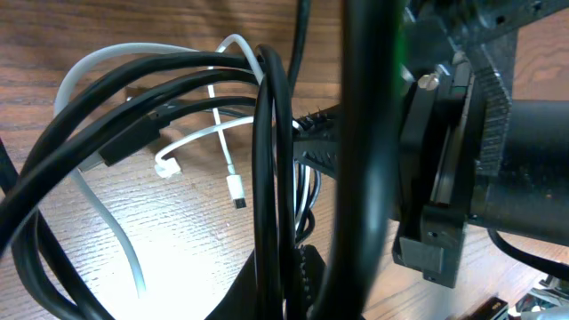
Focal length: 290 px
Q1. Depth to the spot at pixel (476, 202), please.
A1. About 4.1 in

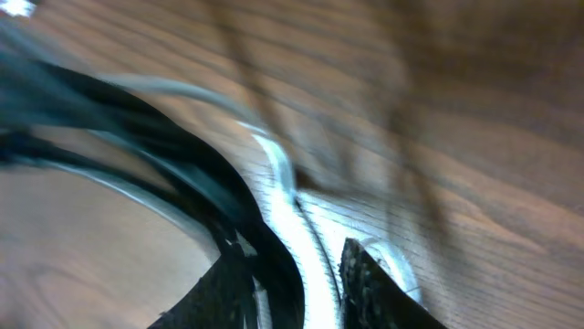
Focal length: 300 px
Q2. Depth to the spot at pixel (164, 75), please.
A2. About 7.9 in

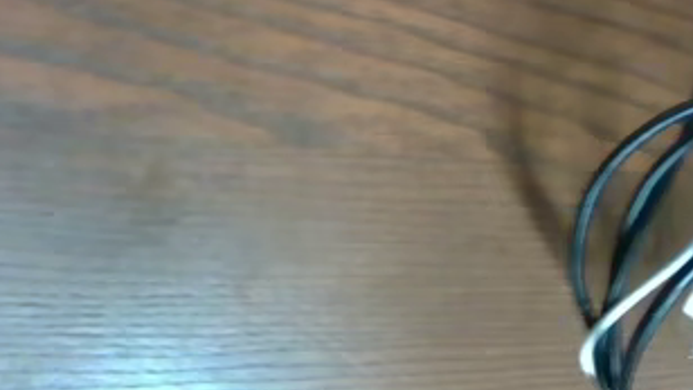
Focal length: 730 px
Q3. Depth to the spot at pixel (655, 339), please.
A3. About 13.0 in

